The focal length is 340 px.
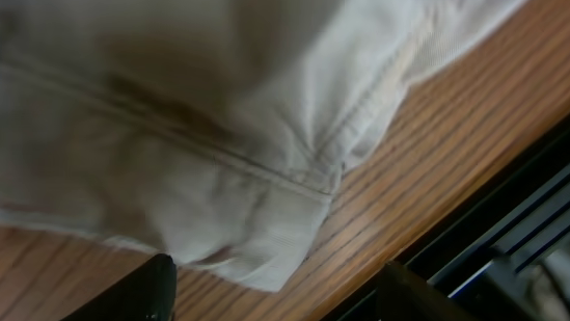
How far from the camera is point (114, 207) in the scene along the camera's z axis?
101mm

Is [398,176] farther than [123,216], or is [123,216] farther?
[398,176]

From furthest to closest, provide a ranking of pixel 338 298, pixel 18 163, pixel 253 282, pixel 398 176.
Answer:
1. pixel 338 298
2. pixel 398 176
3. pixel 253 282
4. pixel 18 163

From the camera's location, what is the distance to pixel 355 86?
99 mm

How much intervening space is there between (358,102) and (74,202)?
9.0 centimetres

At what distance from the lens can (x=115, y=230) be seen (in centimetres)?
10.4

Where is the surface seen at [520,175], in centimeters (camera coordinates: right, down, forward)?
(11.9, 0.7, 17.1)

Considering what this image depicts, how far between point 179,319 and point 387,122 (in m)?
0.118

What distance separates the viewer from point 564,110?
0.550 ft

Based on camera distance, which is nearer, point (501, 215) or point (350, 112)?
point (350, 112)

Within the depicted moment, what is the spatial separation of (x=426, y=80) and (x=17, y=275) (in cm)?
16.2

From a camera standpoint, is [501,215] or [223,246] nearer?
[223,246]

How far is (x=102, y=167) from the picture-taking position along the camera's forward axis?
97mm

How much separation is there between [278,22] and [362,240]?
0.110 meters

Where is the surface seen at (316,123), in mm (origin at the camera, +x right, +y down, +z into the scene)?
(9, -11, 102)

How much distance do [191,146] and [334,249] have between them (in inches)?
3.50

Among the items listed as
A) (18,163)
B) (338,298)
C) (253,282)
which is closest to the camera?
(18,163)

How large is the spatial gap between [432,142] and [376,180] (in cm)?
3.0

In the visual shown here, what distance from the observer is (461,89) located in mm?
139

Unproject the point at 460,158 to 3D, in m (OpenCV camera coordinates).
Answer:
(0.082, -0.001, 0.157)

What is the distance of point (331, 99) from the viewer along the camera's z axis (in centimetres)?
9.9

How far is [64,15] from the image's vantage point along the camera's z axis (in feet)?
0.261

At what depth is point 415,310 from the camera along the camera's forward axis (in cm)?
7.4
